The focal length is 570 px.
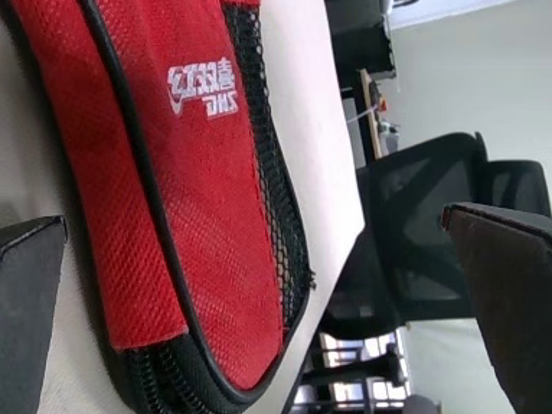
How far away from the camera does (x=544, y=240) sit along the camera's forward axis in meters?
0.08

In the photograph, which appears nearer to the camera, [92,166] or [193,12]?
[92,166]

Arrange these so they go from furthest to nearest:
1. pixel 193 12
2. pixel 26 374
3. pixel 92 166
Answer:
pixel 193 12
pixel 92 166
pixel 26 374

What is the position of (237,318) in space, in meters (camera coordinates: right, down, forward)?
(-0.010, 0.029, 0.151)

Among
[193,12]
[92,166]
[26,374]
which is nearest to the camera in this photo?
[26,374]

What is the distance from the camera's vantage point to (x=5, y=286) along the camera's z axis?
0.07m

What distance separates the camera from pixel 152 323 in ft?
0.38

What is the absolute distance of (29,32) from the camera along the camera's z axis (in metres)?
0.10

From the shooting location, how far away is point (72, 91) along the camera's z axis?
0.10 metres

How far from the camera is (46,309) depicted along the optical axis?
0.09 meters

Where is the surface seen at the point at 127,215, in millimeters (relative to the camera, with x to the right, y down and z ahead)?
(-29, 2, 111)

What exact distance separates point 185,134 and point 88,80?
0.108ft

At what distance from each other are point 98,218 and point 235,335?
0.180 feet

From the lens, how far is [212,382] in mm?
132

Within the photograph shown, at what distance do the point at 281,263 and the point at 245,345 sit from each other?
0.06 m

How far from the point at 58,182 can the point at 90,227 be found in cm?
1.1

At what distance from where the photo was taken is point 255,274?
17.3 cm

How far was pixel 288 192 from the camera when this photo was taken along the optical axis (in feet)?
0.77

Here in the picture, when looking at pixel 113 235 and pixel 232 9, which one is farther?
pixel 232 9

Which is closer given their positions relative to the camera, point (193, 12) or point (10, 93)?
point (10, 93)

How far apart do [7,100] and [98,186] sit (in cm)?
2.4

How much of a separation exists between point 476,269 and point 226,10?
0.13m

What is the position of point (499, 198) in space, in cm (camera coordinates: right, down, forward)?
(48.5, -2.2, 131.5)
